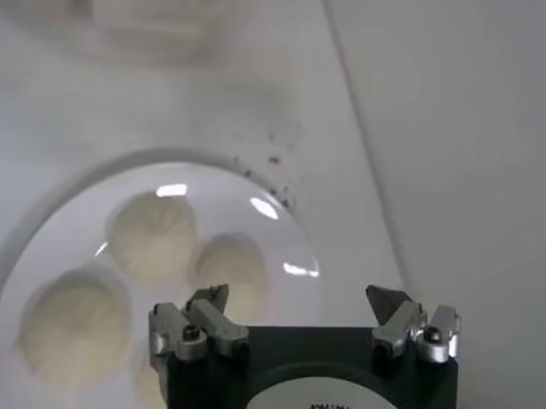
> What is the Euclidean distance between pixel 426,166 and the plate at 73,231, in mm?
About 418 mm
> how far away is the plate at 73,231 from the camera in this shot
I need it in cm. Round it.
About 33 cm
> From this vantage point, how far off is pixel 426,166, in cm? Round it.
About 48 cm
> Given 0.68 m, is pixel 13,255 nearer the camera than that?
Yep
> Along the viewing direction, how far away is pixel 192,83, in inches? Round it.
About 16 in
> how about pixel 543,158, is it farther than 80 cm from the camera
Nope
